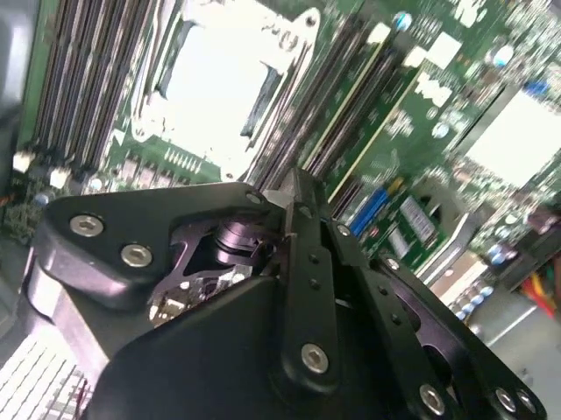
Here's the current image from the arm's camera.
**Question:** Checking: how far is the spot at (158, 17) from my camera right now? Tell me briefly.
**Answer:** Close to 6.6 in.

**Question:** Which one is closer to the lens, the spot at (341, 39) or the spot at (264, 154), in this image? Tell me briefly.
**Answer:** The spot at (341, 39).

**Question:** Compute the depth of the CPU socket located at (223, 79) in camera coordinates. Tell me briefly.
**Answer:** Roughly 6.9 in from the viewpoint.

**Question:** Distance of the spot at (162, 20) from the lens? Tell me briefly.
**Answer:** About 6.6 in from the camera.

**Question:** In this picture, how far from the camera is the spot at (134, 298)? Tell me briefly.
**Answer:** 2.7 in, roughly.

